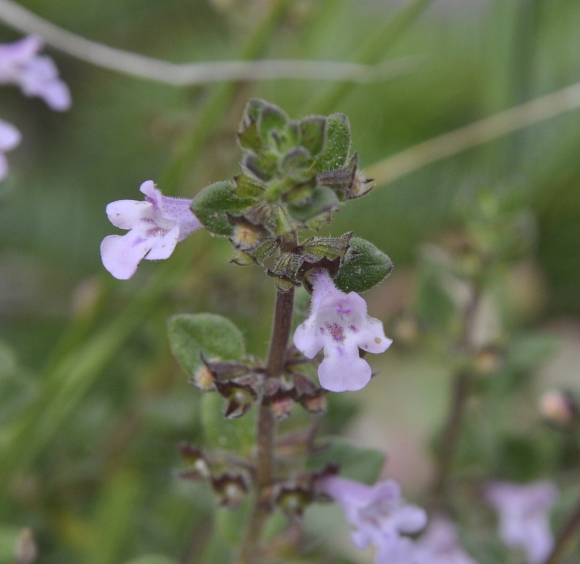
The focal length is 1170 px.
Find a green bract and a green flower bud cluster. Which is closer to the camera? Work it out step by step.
Green bract: at (203, 339), depth ≈ 12.5 cm
Green flower bud cluster: at (292, 198), depth ≈ 10.4 cm
Depths: 10.4 < 12.5
Closer: green flower bud cluster
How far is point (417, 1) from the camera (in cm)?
17.2
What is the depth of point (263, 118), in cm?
10.8
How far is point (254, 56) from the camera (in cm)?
18.0
